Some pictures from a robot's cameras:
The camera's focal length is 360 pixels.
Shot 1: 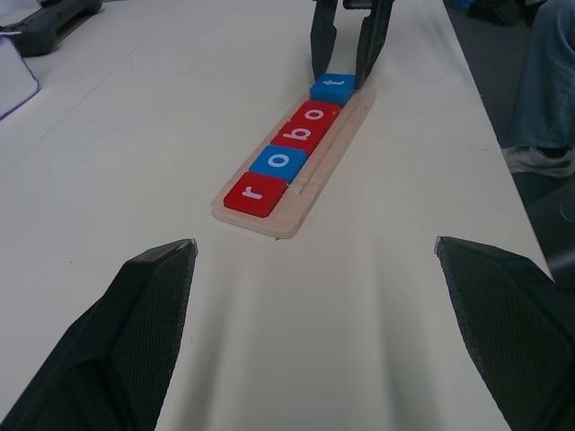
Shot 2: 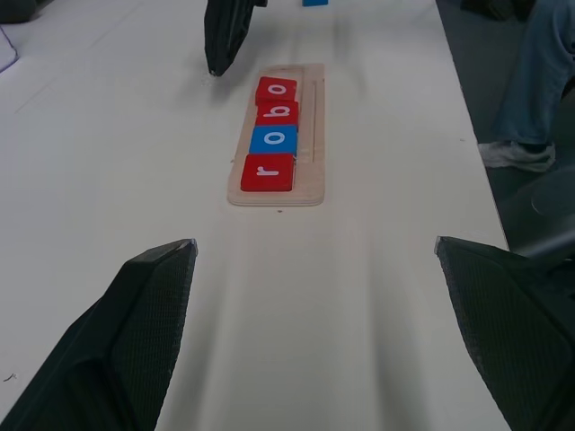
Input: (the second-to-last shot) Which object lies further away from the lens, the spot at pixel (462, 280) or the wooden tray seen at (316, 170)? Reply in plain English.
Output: Of the two, the spot at pixel (462, 280) and the wooden tray seen at (316, 170), the farther is the wooden tray seen at (316, 170).
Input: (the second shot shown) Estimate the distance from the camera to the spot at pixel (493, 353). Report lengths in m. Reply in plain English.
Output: As far as I can tell, the spot at pixel (493, 353) is 0.077 m from the camera.
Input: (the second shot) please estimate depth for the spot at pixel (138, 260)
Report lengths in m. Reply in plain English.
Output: Measured from the camera, the spot at pixel (138, 260) is 0.082 m away.
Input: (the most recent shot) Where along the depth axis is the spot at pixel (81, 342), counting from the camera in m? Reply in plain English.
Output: The distance between the lens and the spot at pixel (81, 342) is 0.060 m.
